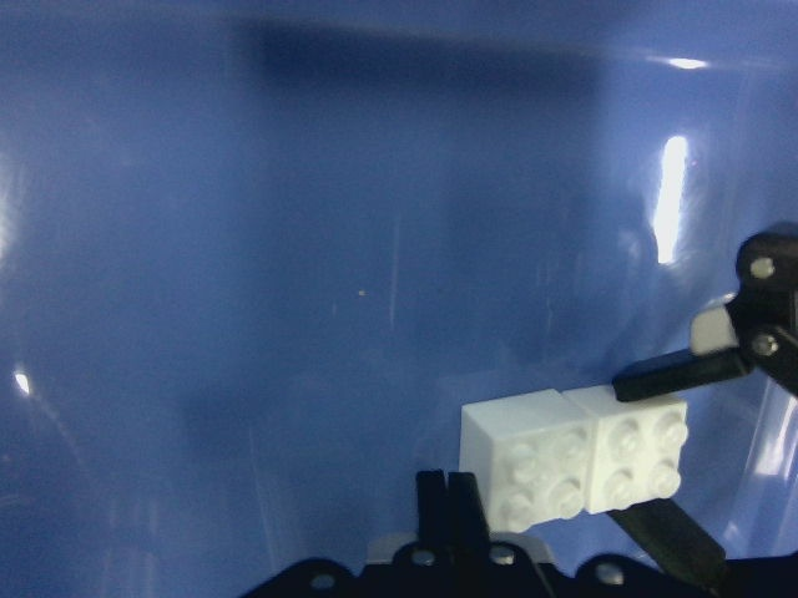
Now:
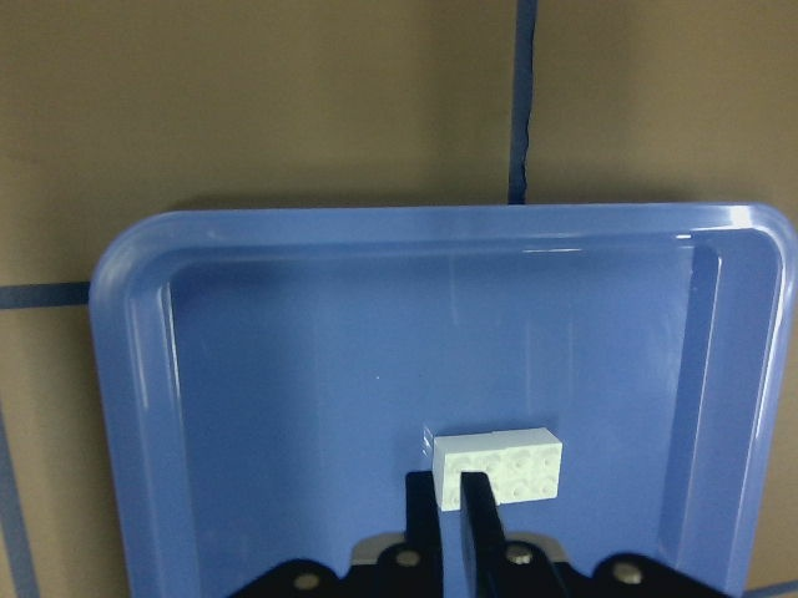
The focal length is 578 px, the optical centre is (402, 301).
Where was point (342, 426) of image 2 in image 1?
[291, 391]
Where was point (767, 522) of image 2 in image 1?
out of view
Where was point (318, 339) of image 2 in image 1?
[236, 207]
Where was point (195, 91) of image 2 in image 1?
out of view
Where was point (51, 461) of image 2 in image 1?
out of view
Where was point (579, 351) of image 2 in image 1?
[700, 246]
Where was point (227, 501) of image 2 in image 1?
[54, 552]
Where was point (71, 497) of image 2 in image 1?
out of view
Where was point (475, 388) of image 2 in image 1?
[535, 311]
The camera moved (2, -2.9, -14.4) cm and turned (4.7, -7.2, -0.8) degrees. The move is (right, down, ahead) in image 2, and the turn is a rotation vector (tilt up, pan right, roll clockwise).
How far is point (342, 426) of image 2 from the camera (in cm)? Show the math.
Same point in image 1: (291, 391)
Lens distortion: small
Without the rotation = (291, 391) rotated by (-4.7, 7.2, 0.8) degrees = (362, 437)
Shift in x = 362 - 342 = 20 px
Pixels from centre = 362 - 402 = -40 px
Depth = (focal length · move right - pixels from centre · move ahead) / shift = (578 · 2 - (-40) · (-14.4)) / 20 = (1156 - 576) / 20 = 580 / 20 = 29.0 cm
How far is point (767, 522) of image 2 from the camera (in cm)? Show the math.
Same point in image 1: out of view, so can't triangulate
Depth ≈ 38.2 cm
